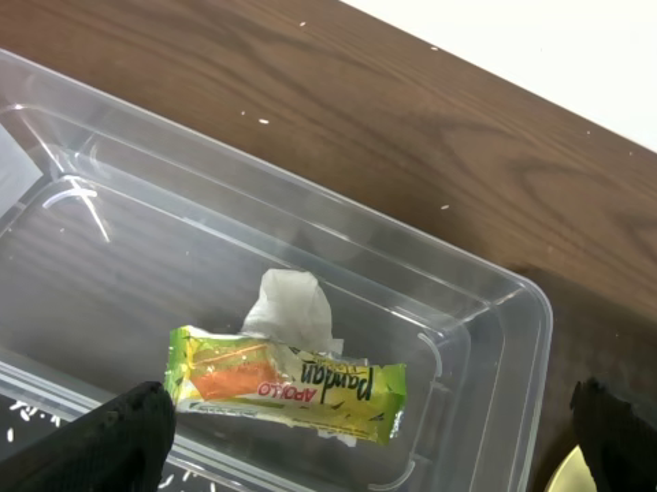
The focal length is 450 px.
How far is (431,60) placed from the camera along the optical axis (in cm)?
42.3

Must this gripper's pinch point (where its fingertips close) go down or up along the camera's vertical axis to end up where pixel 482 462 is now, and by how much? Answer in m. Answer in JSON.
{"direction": "down", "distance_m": 0.074}

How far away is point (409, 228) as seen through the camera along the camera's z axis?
0.228m

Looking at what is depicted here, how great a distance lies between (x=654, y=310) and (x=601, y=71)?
21.7 cm

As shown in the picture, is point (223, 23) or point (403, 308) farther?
point (223, 23)

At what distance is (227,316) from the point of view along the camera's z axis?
11.64 inches

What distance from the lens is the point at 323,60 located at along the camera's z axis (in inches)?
15.89

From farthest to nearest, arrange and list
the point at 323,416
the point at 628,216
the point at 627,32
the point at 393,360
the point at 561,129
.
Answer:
the point at 561,129
the point at 628,216
the point at 627,32
the point at 393,360
the point at 323,416

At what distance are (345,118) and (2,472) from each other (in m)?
0.352

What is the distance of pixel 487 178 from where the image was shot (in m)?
0.374

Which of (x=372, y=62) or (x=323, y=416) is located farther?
(x=372, y=62)

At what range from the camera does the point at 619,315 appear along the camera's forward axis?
33.4 centimetres

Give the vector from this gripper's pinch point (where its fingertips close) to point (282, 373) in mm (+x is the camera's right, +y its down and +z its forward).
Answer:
(-33, 36, 151)

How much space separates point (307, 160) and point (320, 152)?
0.55 inches

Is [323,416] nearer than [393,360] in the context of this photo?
Yes

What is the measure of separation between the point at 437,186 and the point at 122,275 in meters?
0.241

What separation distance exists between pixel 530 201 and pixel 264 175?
247mm

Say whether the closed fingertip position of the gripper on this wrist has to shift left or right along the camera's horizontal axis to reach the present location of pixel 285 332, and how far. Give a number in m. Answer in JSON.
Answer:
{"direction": "left", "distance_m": 0.033}

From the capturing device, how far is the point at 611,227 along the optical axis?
370mm

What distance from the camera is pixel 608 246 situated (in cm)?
36.1

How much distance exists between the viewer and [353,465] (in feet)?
0.871

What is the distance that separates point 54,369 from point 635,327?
40.8 cm

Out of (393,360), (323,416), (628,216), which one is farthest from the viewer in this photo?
(628,216)

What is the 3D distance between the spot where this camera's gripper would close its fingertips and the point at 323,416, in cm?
15.4

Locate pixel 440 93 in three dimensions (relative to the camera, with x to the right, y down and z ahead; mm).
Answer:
(105, -143, 407)

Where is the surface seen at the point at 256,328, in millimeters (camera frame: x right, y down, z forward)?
(-42, 50, 271)

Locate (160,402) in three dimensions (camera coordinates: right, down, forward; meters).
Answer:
(-0.034, 0.032, 0.095)
